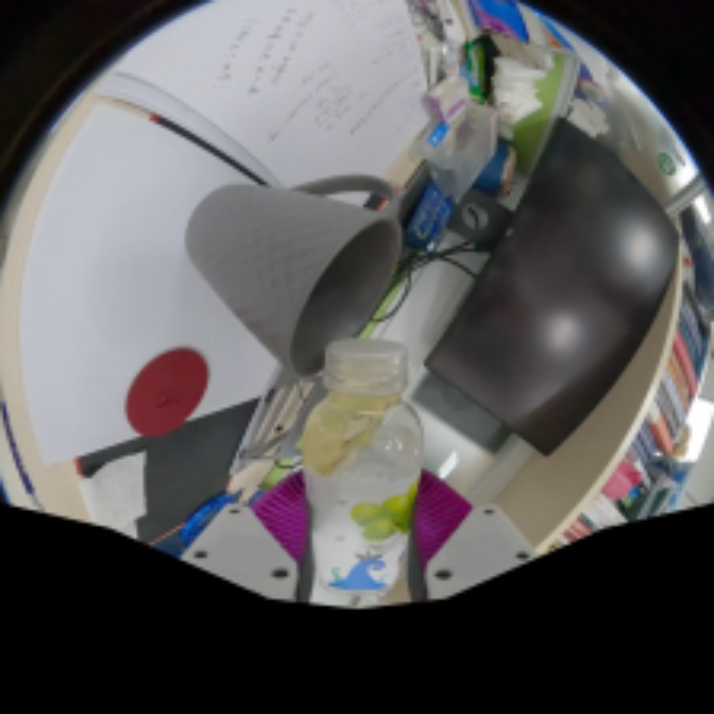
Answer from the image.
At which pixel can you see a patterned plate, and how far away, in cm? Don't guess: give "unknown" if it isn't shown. unknown
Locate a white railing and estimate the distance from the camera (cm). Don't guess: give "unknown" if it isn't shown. unknown
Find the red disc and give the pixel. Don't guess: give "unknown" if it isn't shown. 164,390
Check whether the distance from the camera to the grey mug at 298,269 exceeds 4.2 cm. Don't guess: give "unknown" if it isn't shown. Yes
